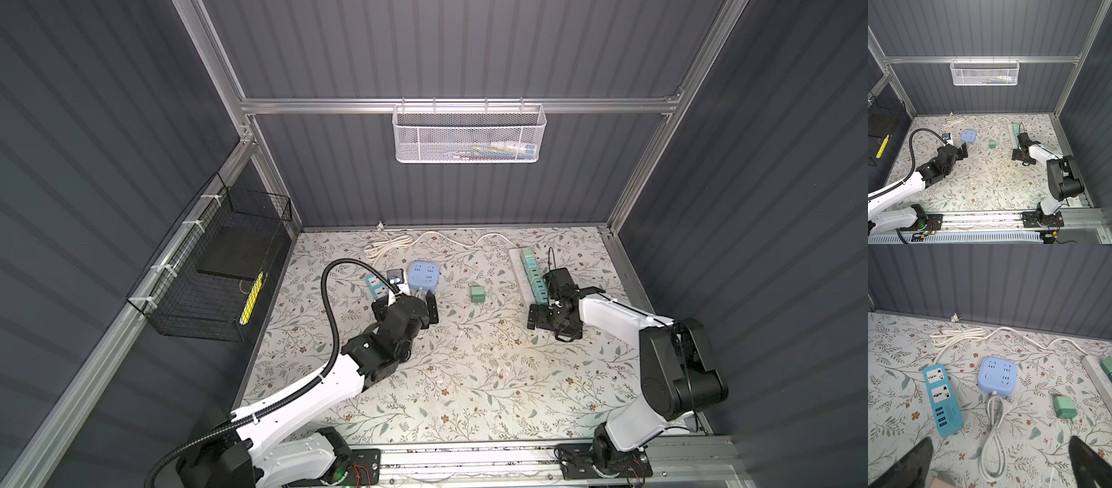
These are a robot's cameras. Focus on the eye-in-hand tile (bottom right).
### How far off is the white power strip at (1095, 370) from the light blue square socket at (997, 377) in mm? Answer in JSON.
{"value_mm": 304}

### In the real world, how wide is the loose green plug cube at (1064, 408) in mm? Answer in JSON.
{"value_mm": 48}

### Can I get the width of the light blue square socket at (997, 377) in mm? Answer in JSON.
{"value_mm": 99}

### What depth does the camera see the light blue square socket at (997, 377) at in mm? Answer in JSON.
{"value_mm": 351}

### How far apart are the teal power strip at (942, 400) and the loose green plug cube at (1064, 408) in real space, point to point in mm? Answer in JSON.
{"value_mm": 281}

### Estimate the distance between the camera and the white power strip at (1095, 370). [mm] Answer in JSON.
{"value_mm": 418}

